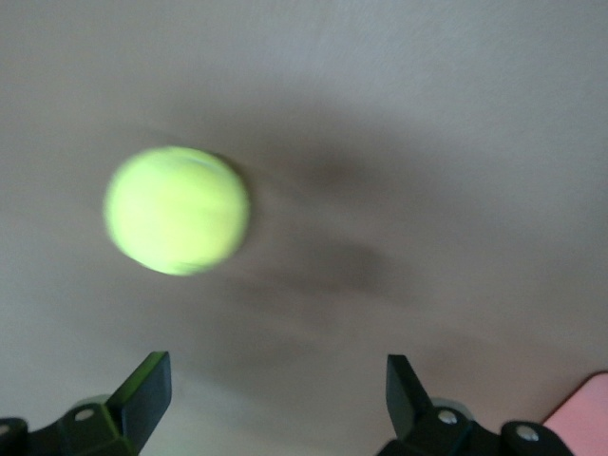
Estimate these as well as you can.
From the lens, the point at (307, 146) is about 20 cm away.
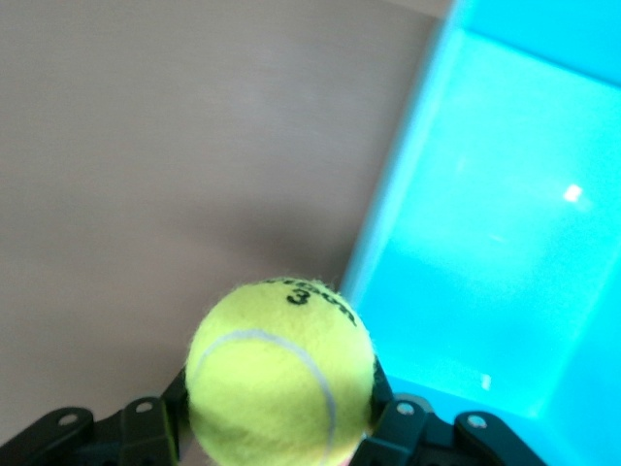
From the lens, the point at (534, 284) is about 33 cm away.
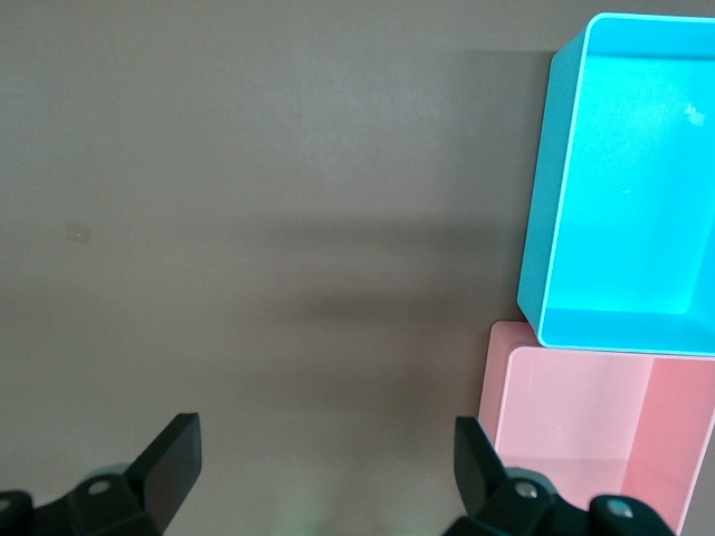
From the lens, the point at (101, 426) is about 60 cm away.
